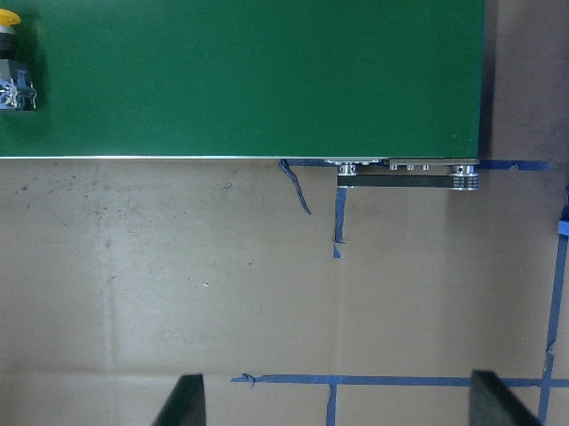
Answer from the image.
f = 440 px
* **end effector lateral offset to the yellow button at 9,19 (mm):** left 254
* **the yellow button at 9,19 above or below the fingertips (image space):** above
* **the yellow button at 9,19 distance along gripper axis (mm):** 220
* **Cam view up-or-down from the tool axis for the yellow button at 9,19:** up
